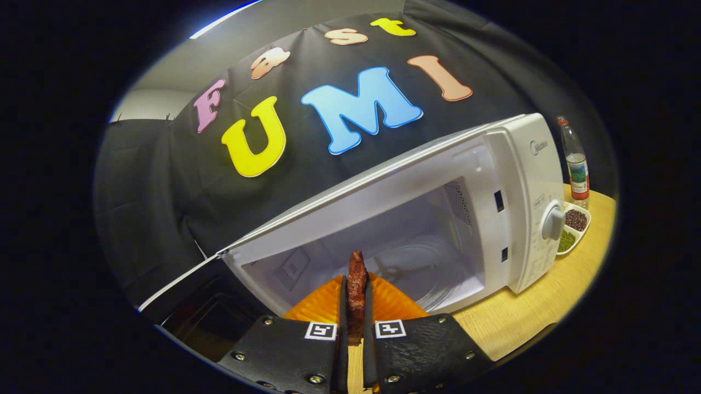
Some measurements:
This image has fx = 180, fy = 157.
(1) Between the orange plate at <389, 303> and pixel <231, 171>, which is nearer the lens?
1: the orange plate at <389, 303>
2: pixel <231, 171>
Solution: 1
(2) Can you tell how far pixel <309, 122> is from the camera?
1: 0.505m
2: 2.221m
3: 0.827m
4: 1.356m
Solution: 1
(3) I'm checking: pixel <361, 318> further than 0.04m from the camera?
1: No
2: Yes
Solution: 2
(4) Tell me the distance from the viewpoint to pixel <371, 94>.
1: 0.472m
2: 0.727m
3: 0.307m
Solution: 1
